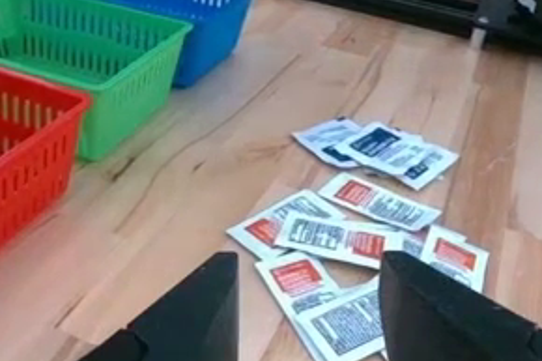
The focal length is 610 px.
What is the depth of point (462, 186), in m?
0.373
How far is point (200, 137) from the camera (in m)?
0.388
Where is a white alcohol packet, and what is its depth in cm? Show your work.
Position in the image: (356, 193)
Endpoints: (328, 183), (428, 223)
Size in the image = √((428 - 328)² + (223 - 183)²) = 108 px
Real size ≈ 6.2 cm
Depth = focal length × real size / size in the image = 610 × 6.2 / 108 = 35.0 cm
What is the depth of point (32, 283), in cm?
27.2
